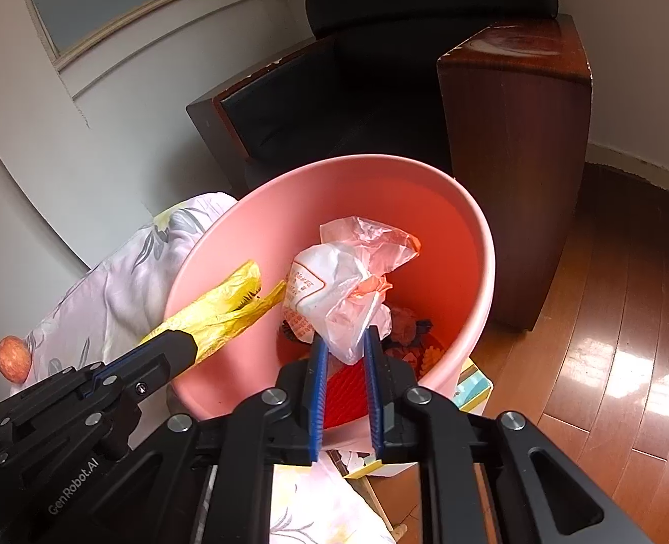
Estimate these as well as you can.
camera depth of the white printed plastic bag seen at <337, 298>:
11.4 cm
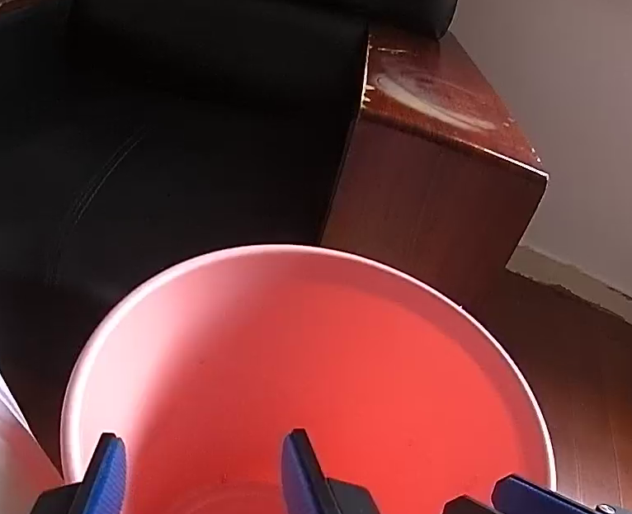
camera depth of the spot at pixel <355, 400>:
32.5 cm
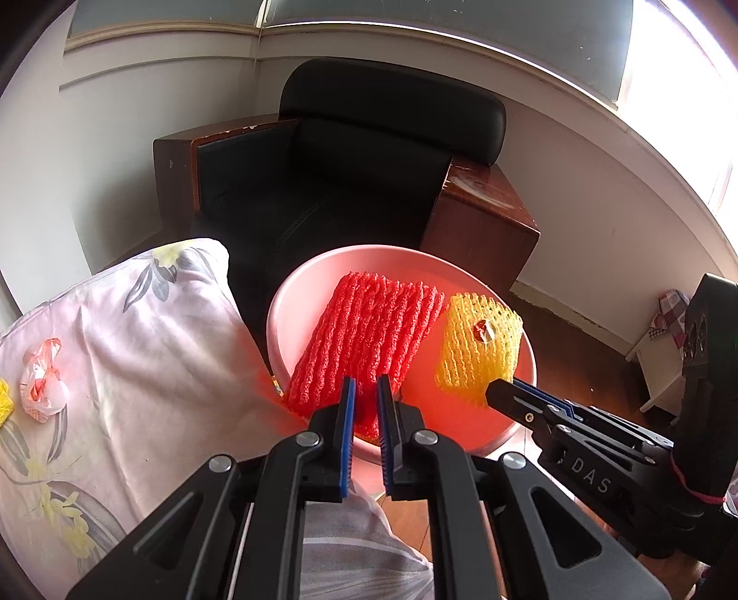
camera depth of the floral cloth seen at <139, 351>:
17.8 cm
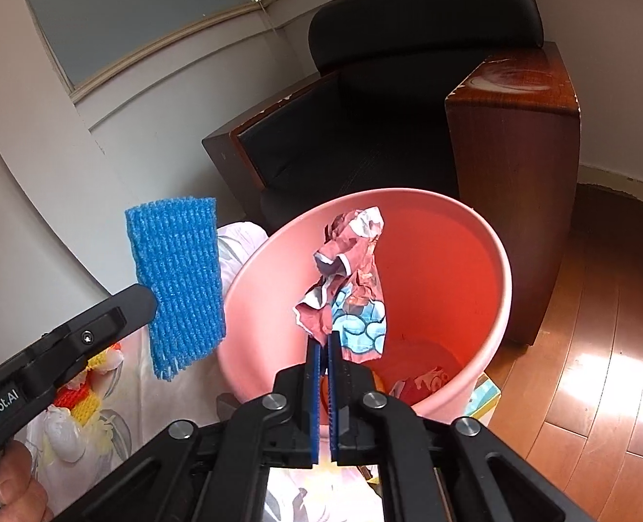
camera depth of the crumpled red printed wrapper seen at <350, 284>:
13.8 cm
